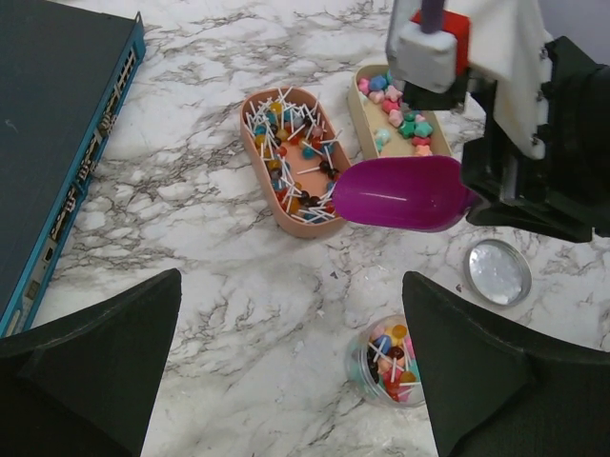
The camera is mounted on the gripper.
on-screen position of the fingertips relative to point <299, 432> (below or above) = above
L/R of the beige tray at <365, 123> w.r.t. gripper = right
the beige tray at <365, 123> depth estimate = 0.47m
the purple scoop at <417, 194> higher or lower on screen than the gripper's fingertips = higher
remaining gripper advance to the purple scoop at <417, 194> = 0.13m
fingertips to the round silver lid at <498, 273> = 0.40m
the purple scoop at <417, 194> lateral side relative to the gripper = right
